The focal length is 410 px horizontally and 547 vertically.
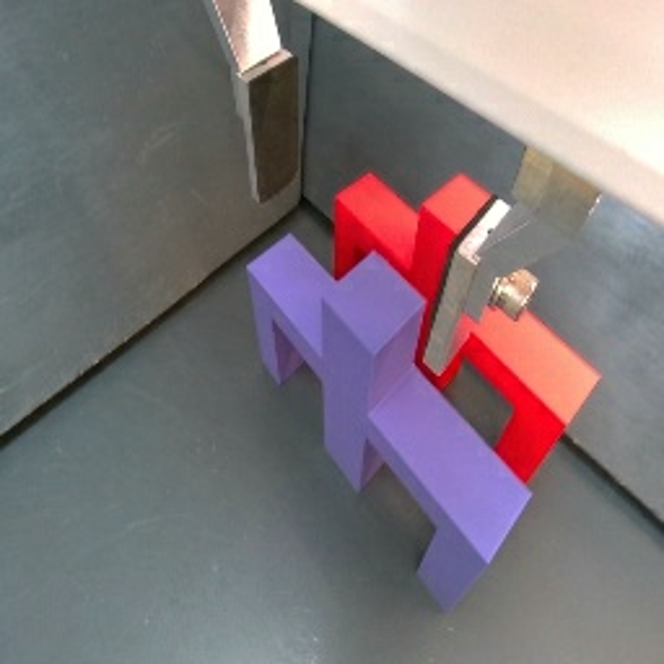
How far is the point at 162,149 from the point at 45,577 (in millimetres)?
206

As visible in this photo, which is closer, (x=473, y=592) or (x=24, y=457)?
(x=473, y=592)

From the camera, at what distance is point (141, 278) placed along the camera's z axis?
27.4cm

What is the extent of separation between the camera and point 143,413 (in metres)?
0.253

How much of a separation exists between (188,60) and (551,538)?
1.070ft

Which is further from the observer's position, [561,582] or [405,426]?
[561,582]

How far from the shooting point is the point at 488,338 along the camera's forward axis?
0.196 metres

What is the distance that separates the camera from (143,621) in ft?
0.649

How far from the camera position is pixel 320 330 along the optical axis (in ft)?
0.651

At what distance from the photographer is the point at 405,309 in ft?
0.528

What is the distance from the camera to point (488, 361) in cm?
19.7

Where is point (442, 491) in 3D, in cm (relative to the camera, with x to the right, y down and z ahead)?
(4.7, 4.7, 16.0)

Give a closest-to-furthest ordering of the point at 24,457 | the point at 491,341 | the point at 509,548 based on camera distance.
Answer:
the point at 491,341, the point at 509,548, the point at 24,457

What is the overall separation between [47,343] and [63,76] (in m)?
0.125

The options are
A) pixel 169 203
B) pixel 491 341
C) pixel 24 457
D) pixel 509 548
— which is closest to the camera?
pixel 491 341

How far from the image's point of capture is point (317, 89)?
1.138 ft

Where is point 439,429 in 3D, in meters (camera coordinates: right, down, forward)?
(0.049, 0.030, 0.173)

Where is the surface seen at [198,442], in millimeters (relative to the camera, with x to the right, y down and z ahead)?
(-76, 48, 244)

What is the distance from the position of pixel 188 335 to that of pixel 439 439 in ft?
0.606

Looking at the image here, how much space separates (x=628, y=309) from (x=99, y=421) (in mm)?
315

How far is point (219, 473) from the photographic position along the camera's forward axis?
235 millimetres

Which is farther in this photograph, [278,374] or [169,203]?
[169,203]

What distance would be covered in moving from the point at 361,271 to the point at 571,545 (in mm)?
164
